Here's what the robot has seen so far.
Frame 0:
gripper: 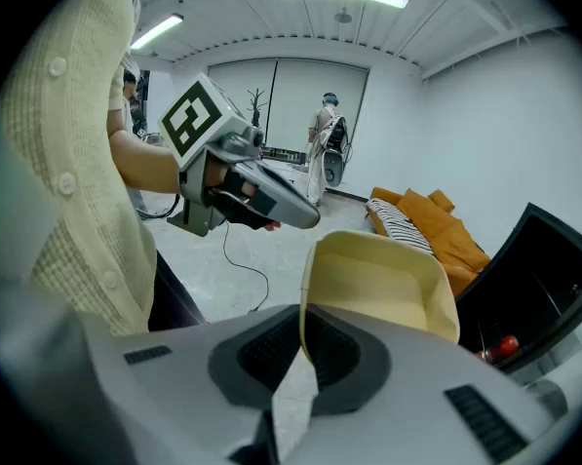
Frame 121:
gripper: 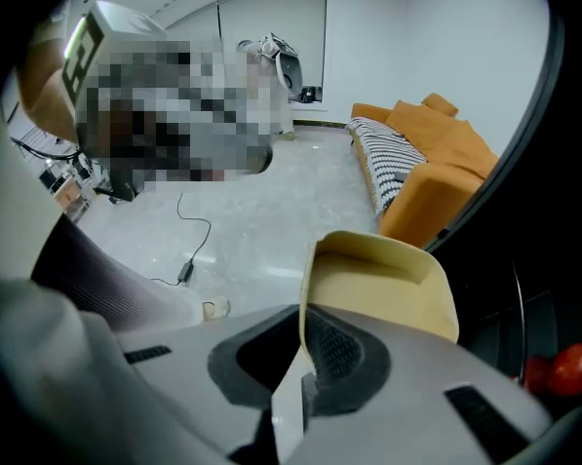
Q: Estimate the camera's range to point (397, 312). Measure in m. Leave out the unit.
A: 0.13
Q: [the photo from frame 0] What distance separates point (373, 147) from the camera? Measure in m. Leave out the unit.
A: 2.27
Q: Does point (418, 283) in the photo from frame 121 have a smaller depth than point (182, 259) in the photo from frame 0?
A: yes
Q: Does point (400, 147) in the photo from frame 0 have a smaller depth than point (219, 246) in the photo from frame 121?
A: no
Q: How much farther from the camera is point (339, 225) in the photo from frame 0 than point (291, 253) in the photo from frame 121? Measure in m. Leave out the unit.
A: 1.12
